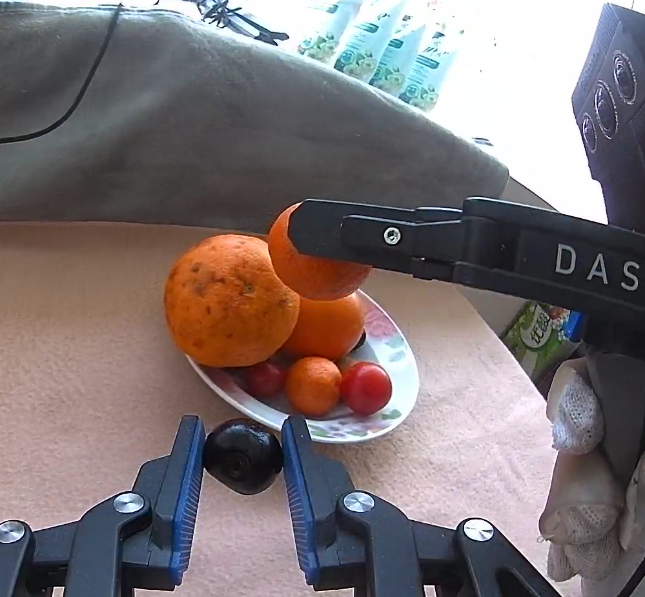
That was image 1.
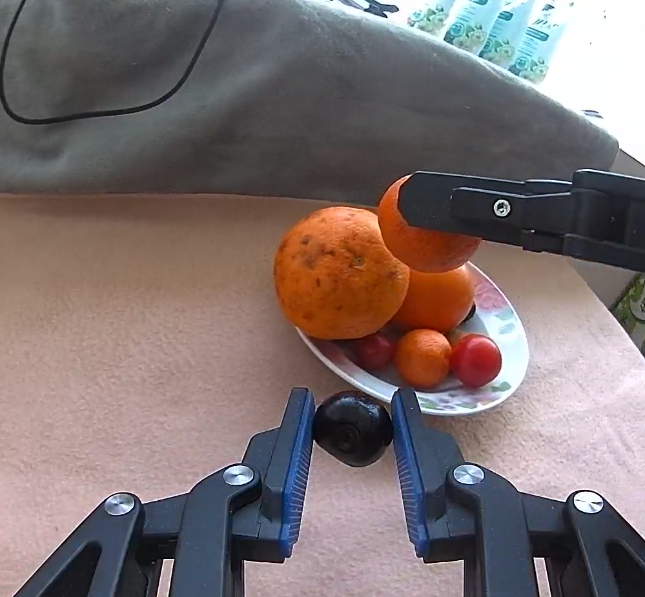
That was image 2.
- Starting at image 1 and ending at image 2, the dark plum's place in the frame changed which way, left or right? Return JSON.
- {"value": "right"}
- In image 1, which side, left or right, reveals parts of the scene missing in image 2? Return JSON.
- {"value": "right"}
